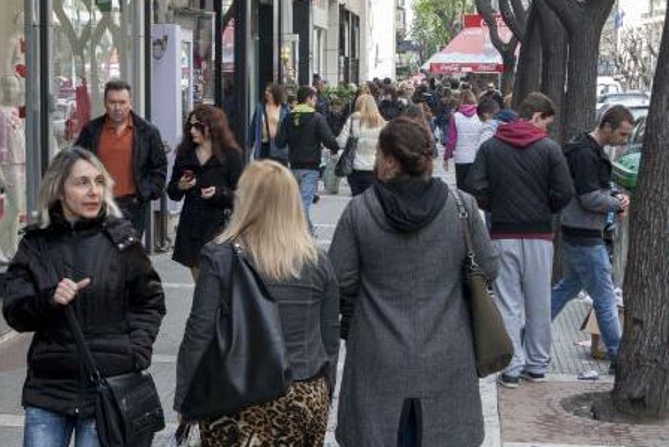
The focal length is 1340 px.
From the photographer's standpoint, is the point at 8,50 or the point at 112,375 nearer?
the point at 112,375

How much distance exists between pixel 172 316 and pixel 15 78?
2378mm

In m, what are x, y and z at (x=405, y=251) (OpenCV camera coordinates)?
(0.26, 0.10, 4.92)

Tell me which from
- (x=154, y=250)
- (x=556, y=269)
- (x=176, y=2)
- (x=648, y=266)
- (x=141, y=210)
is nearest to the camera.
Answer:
(x=648, y=266)

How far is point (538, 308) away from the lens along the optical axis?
841cm

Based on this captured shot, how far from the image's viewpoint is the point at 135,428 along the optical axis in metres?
4.53

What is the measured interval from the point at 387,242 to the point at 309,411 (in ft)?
2.25

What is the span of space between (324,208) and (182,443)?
14627mm

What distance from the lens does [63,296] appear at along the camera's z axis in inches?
173

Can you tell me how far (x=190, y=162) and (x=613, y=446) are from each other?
3.30 meters

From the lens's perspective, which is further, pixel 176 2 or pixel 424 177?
pixel 176 2

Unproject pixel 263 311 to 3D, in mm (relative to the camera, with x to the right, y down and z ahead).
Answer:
(-239, 297, 4533)

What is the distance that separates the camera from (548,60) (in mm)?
15997

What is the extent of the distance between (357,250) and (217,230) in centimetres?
395

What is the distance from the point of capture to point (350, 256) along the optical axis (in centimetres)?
497

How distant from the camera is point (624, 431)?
7.58 meters

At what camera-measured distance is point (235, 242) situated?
4655 millimetres

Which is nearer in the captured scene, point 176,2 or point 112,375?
point 112,375

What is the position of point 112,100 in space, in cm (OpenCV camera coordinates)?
(-151, -83, 909)

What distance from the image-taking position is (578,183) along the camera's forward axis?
28.6ft

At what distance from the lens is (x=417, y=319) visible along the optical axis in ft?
16.1

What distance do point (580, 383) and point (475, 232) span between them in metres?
3.90

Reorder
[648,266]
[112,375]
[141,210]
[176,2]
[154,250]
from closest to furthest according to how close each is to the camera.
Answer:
[112,375]
[648,266]
[141,210]
[154,250]
[176,2]
